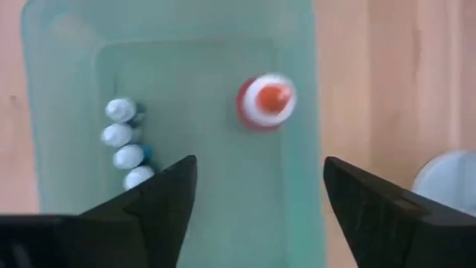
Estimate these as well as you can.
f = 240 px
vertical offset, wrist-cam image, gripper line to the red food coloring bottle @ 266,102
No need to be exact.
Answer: up 3 centimetres
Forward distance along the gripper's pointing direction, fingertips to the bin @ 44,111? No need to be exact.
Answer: 11 centimetres
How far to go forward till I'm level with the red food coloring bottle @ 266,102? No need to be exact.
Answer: 3 centimetres
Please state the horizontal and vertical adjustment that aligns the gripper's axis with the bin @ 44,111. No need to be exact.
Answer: left 18 centimetres, then up 0 centimetres
